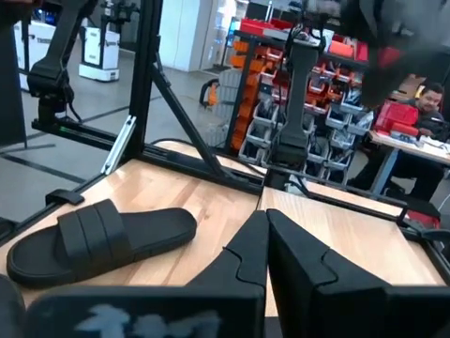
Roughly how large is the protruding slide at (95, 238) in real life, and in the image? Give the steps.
Actual size ≈ 25.9 cm
Opposite edges: (7, 269), (184, 209)
Size in the image = √((184 − 7)² + (269 − 209)²) = 187 px
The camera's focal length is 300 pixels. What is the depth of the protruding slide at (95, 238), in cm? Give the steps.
Depth = focal length × actual size ÷ size in the image = 300 × 25.9 ÷ 187 = 41.6 cm
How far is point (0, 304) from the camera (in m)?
0.292
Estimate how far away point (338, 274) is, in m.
0.061
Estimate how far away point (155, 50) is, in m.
0.645
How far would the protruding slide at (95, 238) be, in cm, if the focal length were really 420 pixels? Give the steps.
Depth = focal length × actual size ÷ size in the image = 420 × 25.9 ÷ 187 = 58.2 cm
